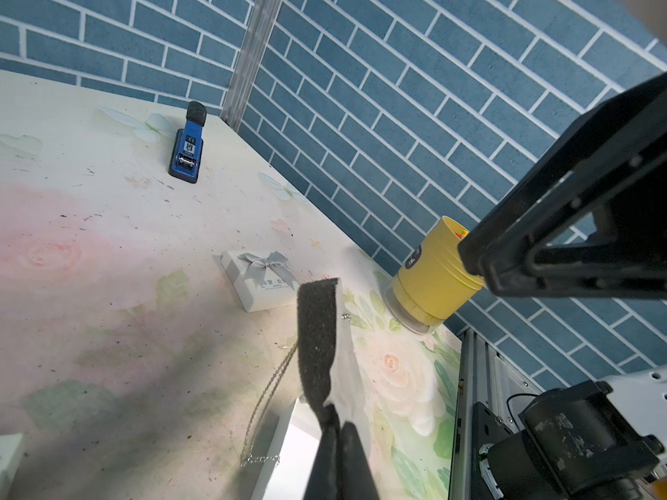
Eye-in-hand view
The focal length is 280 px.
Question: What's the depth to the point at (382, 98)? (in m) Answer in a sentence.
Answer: The depth of the point at (382, 98) is 0.563 m.

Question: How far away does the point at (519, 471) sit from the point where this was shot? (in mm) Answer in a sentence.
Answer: In camera coordinates, the point at (519, 471) has a depth of 273 mm.

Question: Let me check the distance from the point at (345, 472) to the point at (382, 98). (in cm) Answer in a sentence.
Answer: Between the point at (345, 472) and the point at (382, 98), the distance is 60.1 cm.

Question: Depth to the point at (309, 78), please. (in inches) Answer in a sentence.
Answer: The depth of the point at (309, 78) is 24.3 in.

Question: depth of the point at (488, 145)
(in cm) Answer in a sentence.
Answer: The distance between the lens and the point at (488, 145) is 50.2 cm.

